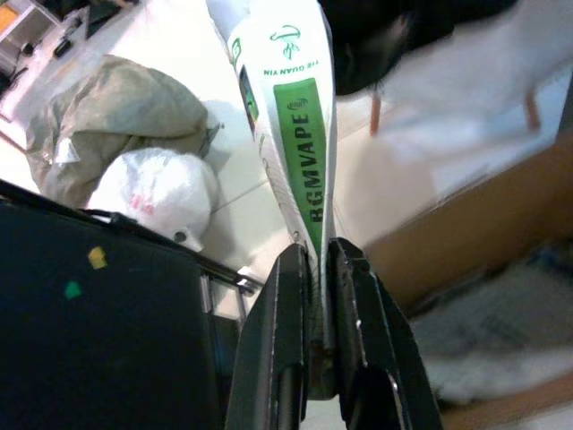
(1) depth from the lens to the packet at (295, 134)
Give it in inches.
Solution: roughly 4.9in
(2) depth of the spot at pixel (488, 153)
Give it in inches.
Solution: roughly 32.6in
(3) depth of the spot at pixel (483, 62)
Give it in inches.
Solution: roughly 21.4in
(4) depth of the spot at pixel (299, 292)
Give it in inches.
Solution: roughly 3.1in
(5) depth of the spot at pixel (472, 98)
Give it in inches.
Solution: roughly 24.4in
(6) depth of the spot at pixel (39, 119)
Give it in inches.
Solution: roughly 47.4in
